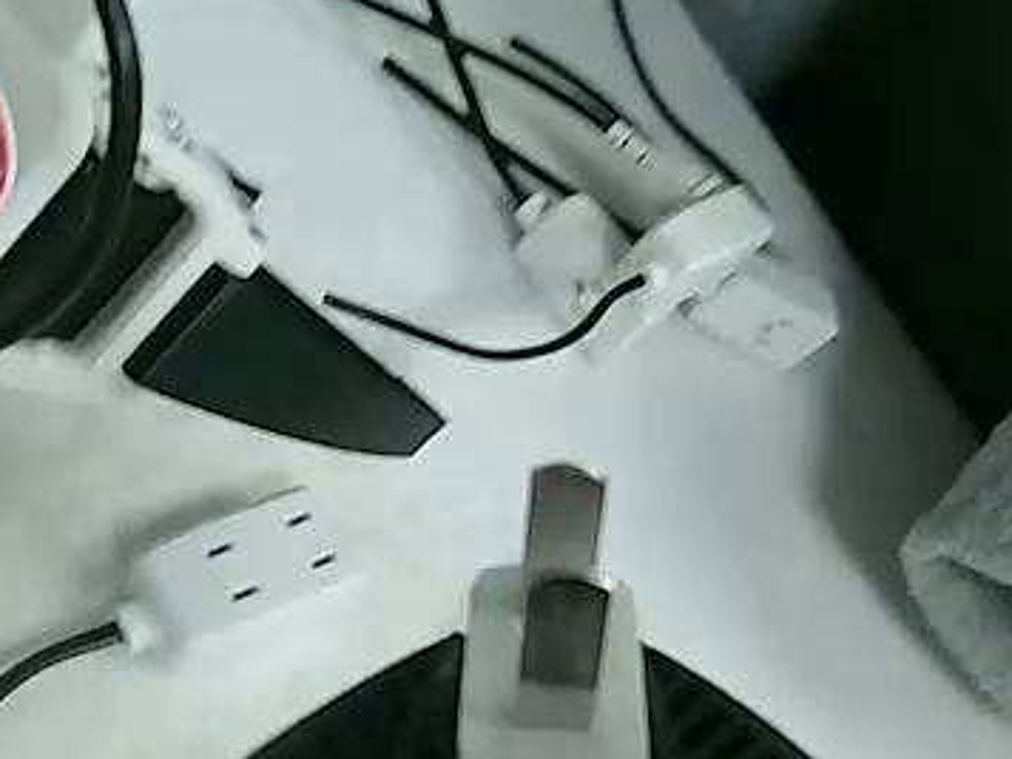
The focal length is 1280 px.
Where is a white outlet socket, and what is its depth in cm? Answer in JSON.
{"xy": [240, 558], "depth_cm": 30.3}
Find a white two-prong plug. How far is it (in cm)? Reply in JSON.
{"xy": [552, 663], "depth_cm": 11.7}
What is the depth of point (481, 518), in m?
0.370
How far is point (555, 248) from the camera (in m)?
0.400
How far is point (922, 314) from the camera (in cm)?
54.4
